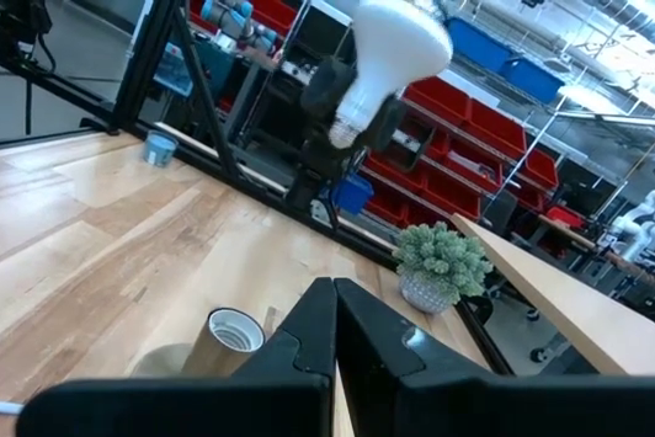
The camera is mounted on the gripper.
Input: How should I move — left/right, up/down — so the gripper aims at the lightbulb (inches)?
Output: right 2.8, up 3.2
